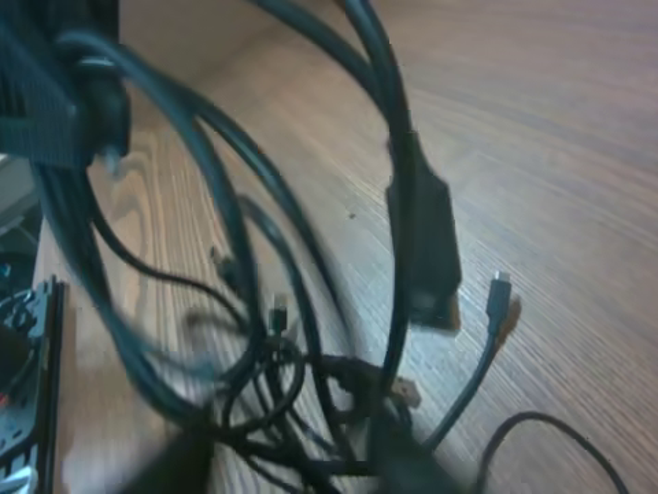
Which is the more faraway one, the spot at <0, 246> or the spot at <343, 136>?
spot at <0, 246>
Which is more close to camera, the spot at <324, 275> or the spot at <174, 242>?
spot at <324, 275>
Less than 42 cm from the camera: is that where the spot at <590, 376> is?
yes
What's the distance from my viewpoint to the spot at <21, 332>? Report lengths in centimetres. Number only.
44.0
Report the depth value at the spot at <17, 117>. Report lengths in centimetres. Number only.
9.2
If you stretched a string from the spot at <343, 136> straight to the spot at <324, 275>, how long would it be? Report lengths in centimetres. Number only.
19.5
